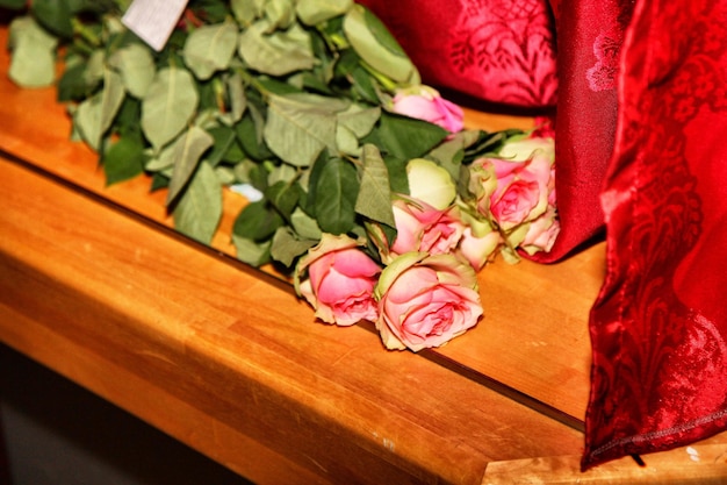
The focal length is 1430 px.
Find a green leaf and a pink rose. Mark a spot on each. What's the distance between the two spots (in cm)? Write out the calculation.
Green leaf: at (405, 136), depth: about 87.1 cm
Pink rose: at (426, 300), depth: about 78.1 cm
Gap across the image: about 9.6 cm
Depth gap = 87.1 - 78.1 = 9.0 cm
Total distance = sqrt(gap across the image^2 + depth gap^2) = sqrt(9.6^2 + 9.0^2) = 13.2 cm
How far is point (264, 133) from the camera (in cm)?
90.9
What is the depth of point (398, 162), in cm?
84.4
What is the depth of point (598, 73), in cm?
78.9
